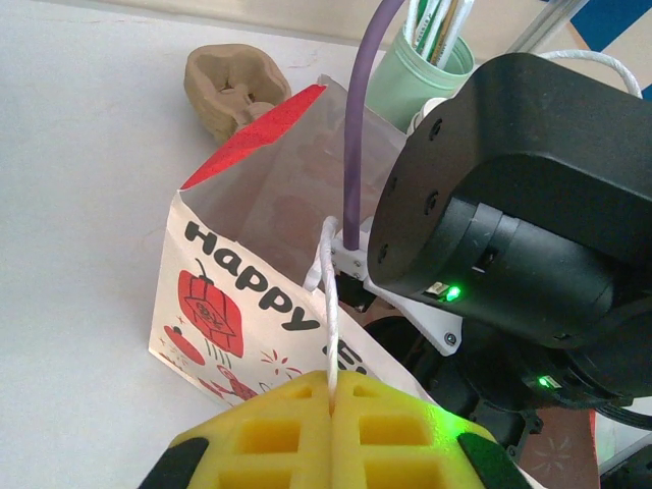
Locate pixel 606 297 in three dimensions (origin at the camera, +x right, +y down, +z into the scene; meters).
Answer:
(0.070, 0.014, 0.099)

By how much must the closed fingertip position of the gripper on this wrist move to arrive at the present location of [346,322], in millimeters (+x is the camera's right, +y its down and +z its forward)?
(6, -4, 62)

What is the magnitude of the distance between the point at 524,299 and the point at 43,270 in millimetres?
396

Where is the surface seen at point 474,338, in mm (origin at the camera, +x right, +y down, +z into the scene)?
(67, 43, 182)

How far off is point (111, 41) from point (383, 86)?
1.140 ft

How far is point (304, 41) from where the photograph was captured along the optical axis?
0.643m

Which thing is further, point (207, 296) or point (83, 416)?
point (83, 416)

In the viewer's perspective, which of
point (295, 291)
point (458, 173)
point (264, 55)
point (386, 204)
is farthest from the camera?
point (264, 55)

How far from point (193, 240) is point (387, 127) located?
0.405 ft

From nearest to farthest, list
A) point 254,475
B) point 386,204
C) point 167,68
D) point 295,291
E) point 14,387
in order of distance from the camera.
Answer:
point 254,475, point 386,204, point 295,291, point 14,387, point 167,68

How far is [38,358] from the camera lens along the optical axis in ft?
1.065

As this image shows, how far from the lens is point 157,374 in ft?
1.157

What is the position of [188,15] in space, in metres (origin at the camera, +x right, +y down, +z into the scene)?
(-0.203, -0.337, 0.585)

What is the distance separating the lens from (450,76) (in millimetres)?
469

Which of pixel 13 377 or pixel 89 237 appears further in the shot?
pixel 89 237

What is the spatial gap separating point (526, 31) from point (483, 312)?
3.094 feet

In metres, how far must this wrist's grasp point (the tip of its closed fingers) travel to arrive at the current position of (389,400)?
0.021

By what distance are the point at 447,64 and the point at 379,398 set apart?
55.6cm

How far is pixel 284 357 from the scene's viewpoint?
0.623 ft

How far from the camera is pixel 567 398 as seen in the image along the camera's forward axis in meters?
0.153

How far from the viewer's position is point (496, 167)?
81 mm

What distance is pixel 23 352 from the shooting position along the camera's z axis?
323 mm

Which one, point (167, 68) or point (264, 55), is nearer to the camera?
point (264, 55)

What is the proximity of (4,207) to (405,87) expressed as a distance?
44.3 cm

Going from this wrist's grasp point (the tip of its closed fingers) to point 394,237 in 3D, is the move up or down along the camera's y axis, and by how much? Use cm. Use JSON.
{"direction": "up", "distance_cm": 3.7}

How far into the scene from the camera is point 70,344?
0.338 m

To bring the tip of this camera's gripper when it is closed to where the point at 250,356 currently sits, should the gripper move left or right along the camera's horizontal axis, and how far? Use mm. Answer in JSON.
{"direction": "left", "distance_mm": 42}
